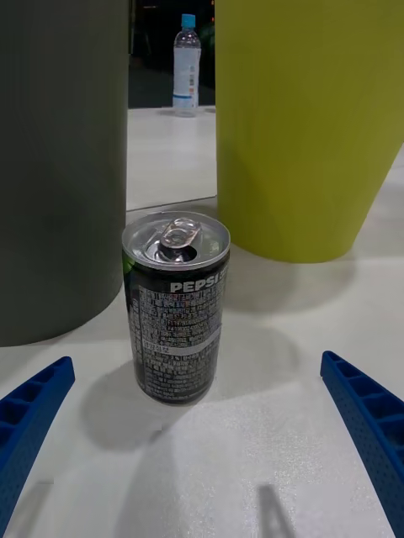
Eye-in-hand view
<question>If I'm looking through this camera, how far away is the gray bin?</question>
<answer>15.7 centimetres</answer>
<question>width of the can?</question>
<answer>4.8 centimetres</answer>
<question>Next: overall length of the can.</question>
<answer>11.1 centimetres</answer>
